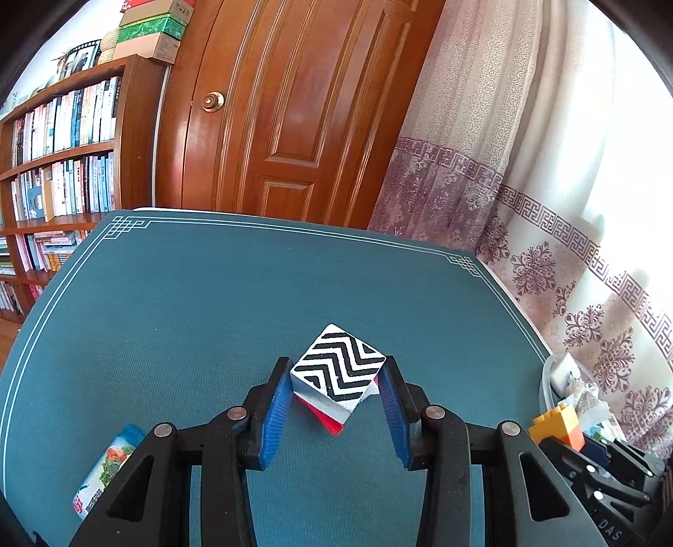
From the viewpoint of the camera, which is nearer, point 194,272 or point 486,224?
point 194,272

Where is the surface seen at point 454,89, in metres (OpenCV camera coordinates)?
(0.265, -0.470, 0.408)

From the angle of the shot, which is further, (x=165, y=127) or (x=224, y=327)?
(x=165, y=127)

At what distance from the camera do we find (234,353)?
0.204m

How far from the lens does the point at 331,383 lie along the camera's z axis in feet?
0.334

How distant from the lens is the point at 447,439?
62 millimetres

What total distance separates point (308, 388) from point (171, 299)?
20.0 cm

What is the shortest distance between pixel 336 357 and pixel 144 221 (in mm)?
384

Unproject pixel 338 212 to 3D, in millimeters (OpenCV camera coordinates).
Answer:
(3, -299, 904)

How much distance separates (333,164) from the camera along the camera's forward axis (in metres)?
0.791

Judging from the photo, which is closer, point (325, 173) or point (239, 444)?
point (239, 444)

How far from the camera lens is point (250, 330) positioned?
0.746 ft

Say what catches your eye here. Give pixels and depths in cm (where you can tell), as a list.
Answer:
- wooden door (295, 105): 63.9 cm
- bookshelf (63, 147)
- teal table mat (210, 316): 22.5 cm

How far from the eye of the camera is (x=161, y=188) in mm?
694

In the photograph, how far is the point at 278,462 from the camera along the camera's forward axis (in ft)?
0.480

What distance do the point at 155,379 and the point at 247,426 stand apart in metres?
0.146

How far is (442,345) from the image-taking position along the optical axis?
0.925 ft

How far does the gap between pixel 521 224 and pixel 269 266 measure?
1.616ft
